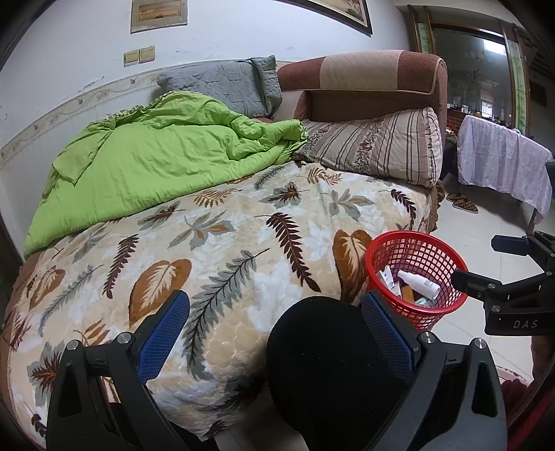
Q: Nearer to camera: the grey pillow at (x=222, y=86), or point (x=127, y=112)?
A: point (x=127, y=112)
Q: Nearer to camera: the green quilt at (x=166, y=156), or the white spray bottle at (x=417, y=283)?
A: the white spray bottle
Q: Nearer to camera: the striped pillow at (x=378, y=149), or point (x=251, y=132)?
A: the striped pillow at (x=378, y=149)
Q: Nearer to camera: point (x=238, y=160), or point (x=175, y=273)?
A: point (x=175, y=273)
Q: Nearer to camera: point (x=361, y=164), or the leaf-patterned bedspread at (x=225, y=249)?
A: the leaf-patterned bedspread at (x=225, y=249)
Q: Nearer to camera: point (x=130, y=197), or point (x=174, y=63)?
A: point (x=130, y=197)
